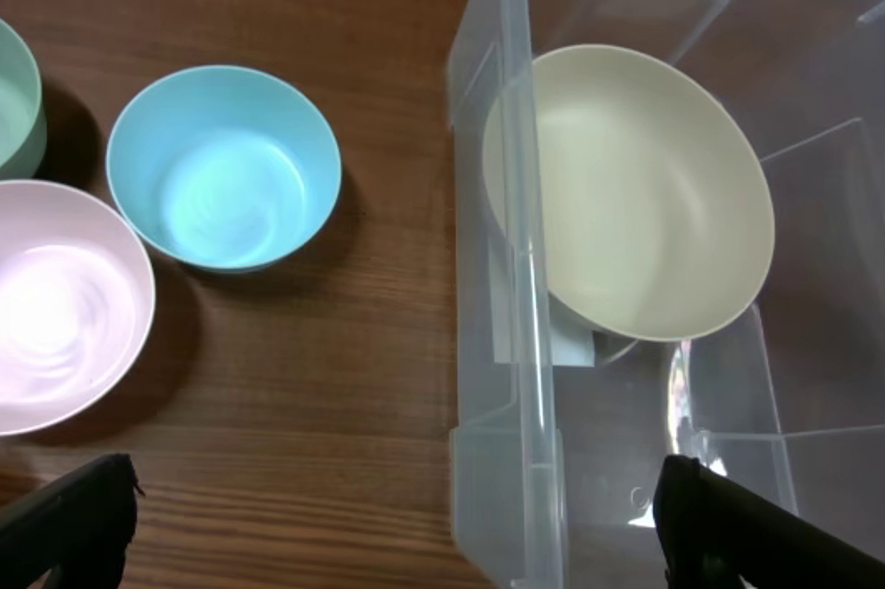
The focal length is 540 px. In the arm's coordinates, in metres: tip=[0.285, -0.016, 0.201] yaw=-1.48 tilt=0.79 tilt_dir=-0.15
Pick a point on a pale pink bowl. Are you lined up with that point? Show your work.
Pale pink bowl: pixel (9, 289)
Where the gripper would land, going straight down: (304, 467)
Error right in the picture ≈ -0.160 m
Error up in the picture ≈ 0.088 m
Picture right, in the arm's axes = (cos(yaw), sin(yaw)) = (cos(-1.48), sin(-1.48)) = (0.091, -0.996)
Picture up, in the arm's axes = (-sin(yaw), cos(yaw)) = (0.996, 0.091)
Move = error right * picture right + error up * picture up = -0.160 * (0.091, -0.996) + 0.088 * (0.996, 0.091) = (0.073, 0.167) m
Target = tip + move = (0.285, -0.016) + (0.073, 0.167) = (0.358, 0.151) m
Distance to move = sqrt(0.073^2 + 0.167^2) = 0.182 m
Lined up (within 0.02 m)? 0.182 >= 0.02, so no
